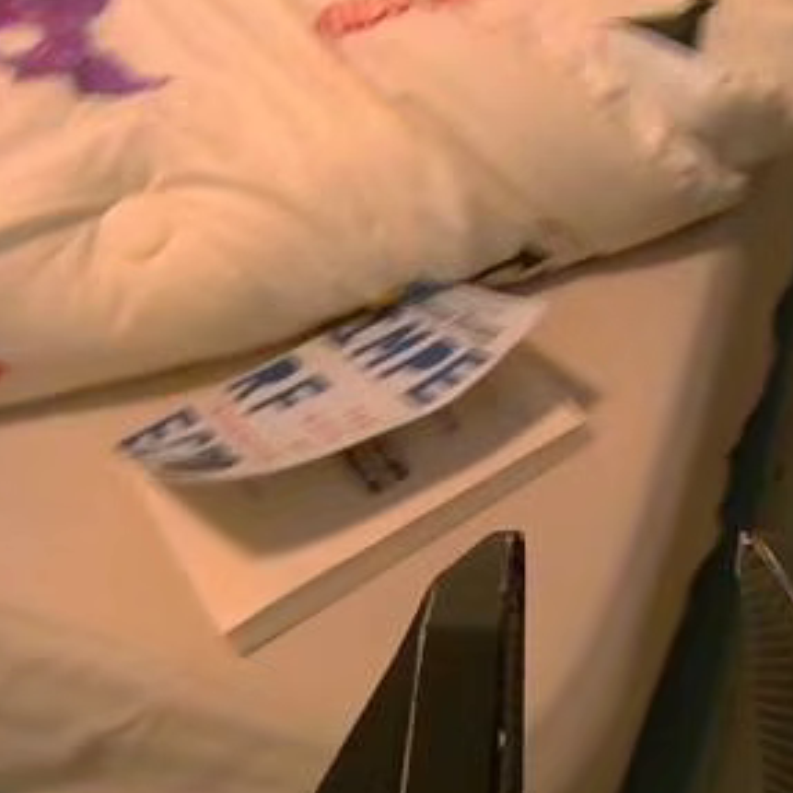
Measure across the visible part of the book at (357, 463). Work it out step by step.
Real span ≈ 20.0 cm
Edge pixels: (183, 568), (531, 359)
Span in the image = sqrt((531 - 183)^2 + (568 - 359)^2) = 406 px
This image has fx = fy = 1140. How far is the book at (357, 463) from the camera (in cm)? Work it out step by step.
Distance from the camera = focal length * real span / span in the image = 1140 * 20.0 / 406 = 56.2 cm
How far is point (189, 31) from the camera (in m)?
0.62
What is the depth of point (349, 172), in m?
0.57
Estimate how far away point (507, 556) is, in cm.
10.3
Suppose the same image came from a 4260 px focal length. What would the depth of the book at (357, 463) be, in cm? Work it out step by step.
Distance from the camera = focal length * real span / span in the image = 4260 * 20.0 / 406 = 209.9 cm
